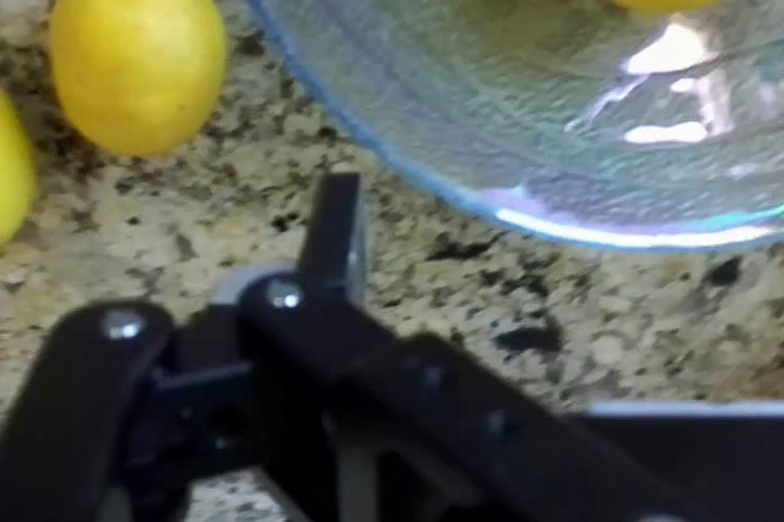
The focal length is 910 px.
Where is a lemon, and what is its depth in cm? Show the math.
Position in the image: (135, 17)
Endpoints: (51, 59), (225, 59)
Apparent size = 225 - 51 = 174 px
True size ≈ 5.2 cm
Distance = focal length × true size / apparent size = 910 × 5.2 / 174 = 27.2 cm
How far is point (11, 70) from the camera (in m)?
0.324
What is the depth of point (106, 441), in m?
0.088
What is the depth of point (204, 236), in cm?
37.1
